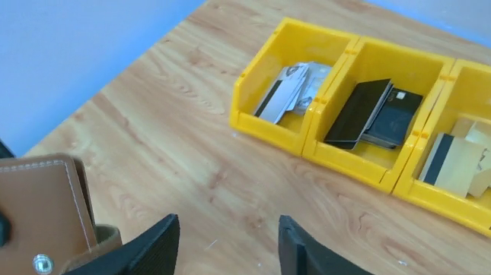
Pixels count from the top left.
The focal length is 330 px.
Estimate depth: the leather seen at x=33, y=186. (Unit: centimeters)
14.4
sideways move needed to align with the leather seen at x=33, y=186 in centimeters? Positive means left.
8.6
